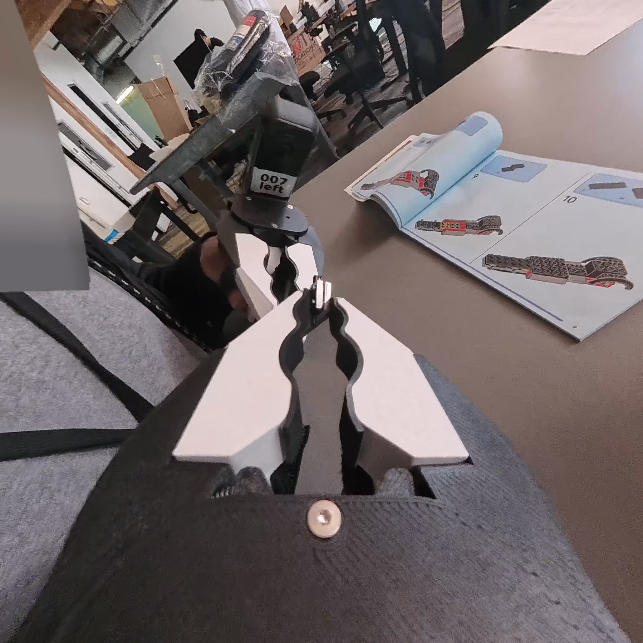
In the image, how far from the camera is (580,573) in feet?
0.156

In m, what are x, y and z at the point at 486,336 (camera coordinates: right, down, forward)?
(0.115, 0.010, 0.198)

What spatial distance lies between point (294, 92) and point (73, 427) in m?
1.758

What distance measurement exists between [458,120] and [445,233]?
0.716ft

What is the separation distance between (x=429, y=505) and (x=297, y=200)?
53.7 cm

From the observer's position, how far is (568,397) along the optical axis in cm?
15.4

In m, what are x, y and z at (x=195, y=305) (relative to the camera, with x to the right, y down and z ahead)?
(-0.159, -0.020, 0.369)

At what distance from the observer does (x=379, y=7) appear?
7.386 ft

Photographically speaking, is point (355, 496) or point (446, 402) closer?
point (355, 496)

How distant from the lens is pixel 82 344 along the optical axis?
8.85 inches

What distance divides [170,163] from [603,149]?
75.35 inches

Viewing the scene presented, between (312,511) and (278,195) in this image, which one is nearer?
(312,511)

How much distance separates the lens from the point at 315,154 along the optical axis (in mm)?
2192

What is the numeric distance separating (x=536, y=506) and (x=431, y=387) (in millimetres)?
33

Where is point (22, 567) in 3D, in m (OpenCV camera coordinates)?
(-0.152, 0.125, 0.149)

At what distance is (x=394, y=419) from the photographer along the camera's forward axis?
2.86 inches

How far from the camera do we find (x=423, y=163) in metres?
0.292

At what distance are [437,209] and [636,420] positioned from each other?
233 millimetres

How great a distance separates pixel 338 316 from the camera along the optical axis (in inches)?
4.88

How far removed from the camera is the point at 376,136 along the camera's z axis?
49.0 cm

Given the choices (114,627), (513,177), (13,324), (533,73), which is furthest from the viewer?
(533,73)

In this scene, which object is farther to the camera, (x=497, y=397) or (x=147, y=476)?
(x=497, y=397)

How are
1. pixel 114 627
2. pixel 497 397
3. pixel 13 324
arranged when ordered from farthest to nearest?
pixel 13 324, pixel 497 397, pixel 114 627
